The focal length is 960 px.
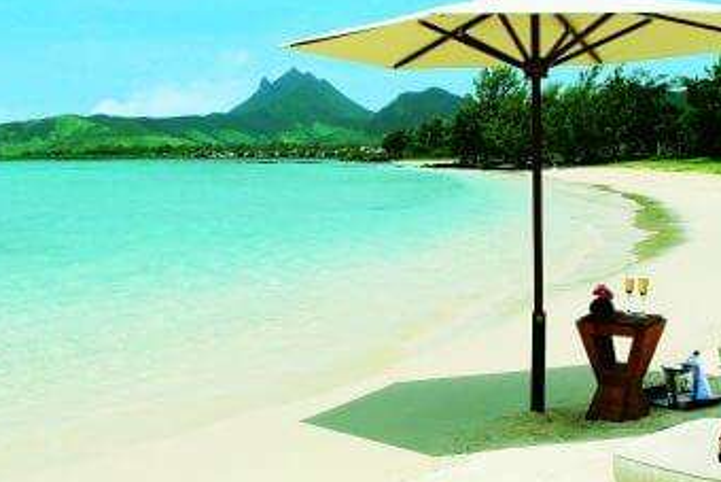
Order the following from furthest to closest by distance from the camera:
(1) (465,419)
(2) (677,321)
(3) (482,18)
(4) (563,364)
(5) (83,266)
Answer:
(5) (83,266), (2) (677,321), (4) (563,364), (1) (465,419), (3) (482,18)

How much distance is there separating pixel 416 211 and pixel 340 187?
27690 mm

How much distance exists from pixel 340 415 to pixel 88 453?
2.24m

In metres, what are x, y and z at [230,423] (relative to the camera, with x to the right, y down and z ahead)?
(-1.19, 1.63, 8.66)

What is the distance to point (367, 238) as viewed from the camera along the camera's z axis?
26591 mm

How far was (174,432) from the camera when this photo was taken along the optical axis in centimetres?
857

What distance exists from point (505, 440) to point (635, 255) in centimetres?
1549

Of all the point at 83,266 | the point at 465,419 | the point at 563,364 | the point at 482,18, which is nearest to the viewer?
the point at 482,18

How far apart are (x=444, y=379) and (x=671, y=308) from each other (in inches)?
205

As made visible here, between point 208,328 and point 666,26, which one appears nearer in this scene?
point 666,26

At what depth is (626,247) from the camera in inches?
952

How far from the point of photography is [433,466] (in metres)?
7.00

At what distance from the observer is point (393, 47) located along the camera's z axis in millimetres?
7859

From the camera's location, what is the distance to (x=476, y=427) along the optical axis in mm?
7949

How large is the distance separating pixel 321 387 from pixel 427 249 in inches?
535

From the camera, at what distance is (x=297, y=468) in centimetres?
720

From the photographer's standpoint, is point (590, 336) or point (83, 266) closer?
point (590, 336)

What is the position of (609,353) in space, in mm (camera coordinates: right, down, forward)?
(1901, 854, 7784)

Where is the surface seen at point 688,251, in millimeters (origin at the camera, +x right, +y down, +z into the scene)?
(7046, 181, 21905)

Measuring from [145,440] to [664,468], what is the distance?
441cm

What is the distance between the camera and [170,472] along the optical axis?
7238 millimetres

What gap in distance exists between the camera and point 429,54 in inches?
318

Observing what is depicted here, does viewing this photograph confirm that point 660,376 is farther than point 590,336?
Yes
